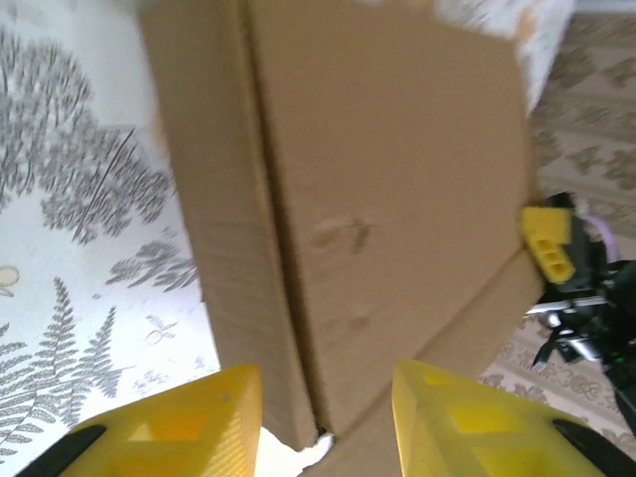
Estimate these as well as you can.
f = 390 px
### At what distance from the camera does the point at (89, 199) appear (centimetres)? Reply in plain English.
The point at (89, 199) sits 14.5 cm from the camera.

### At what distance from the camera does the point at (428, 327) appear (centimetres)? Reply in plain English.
The point at (428, 327) sits 19.1 cm from the camera.

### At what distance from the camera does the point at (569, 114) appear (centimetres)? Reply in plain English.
The point at (569, 114) sits 64.8 cm from the camera.

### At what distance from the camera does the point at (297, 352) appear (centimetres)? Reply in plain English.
The point at (297, 352) sits 13.4 cm from the camera.

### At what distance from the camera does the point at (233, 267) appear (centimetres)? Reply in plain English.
The point at (233, 267) sits 14.2 cm from the camera.

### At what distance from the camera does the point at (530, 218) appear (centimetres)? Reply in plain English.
The point at (530, 218) sits 30.1 cm from the camera.

